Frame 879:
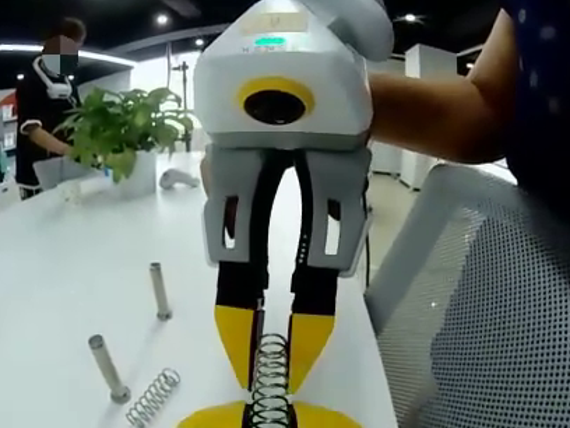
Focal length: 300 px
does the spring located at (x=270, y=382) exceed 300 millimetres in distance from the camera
No
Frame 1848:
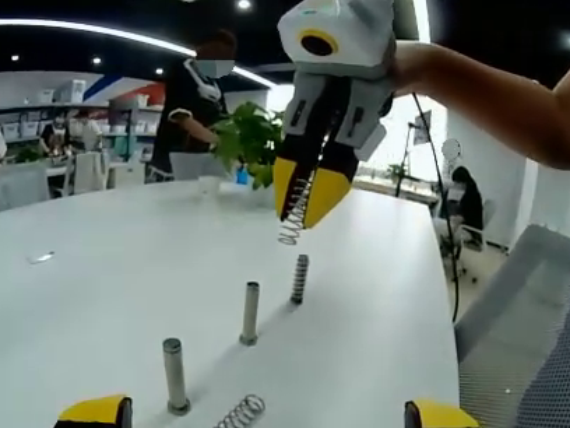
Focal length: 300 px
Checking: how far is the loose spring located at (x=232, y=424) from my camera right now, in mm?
154 millimetres
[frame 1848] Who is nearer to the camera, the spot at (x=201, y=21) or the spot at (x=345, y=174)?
The spot at (x=345, y=174)
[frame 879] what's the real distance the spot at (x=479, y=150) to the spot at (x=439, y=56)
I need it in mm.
4914 millimetres
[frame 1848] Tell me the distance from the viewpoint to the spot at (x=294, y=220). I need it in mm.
225 millimetres
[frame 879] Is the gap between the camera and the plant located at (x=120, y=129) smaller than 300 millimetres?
No
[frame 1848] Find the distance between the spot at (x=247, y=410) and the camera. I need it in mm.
167 millimetres
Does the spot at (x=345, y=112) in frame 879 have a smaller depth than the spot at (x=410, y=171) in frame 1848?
Yes
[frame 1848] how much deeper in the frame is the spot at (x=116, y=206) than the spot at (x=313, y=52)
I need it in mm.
581 millimetres
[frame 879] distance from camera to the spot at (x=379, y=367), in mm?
207 millimetres
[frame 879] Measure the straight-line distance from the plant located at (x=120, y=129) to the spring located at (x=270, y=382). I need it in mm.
732 millimetres
